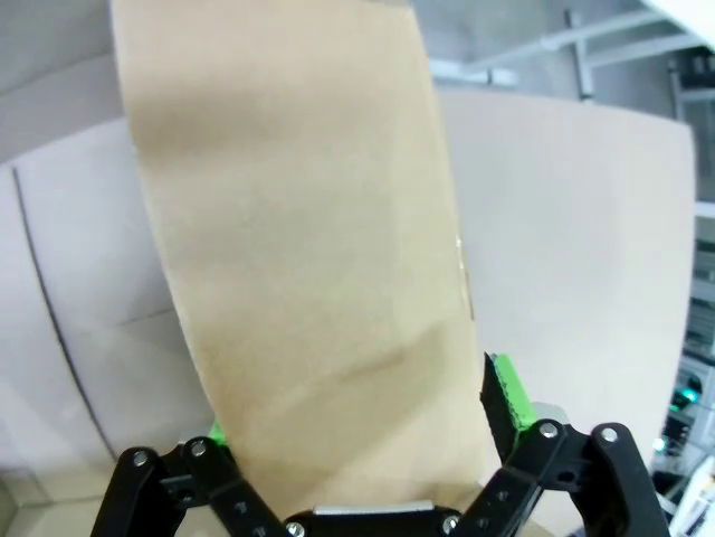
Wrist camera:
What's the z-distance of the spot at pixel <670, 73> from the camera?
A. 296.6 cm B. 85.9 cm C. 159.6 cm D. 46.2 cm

C

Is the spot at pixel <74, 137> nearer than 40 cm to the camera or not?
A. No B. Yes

B

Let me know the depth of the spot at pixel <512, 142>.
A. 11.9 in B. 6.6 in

A

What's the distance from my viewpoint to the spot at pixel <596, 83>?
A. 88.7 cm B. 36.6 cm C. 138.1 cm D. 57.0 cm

C

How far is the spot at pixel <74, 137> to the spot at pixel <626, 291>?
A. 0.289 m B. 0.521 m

B

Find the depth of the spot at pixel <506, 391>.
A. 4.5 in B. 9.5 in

A

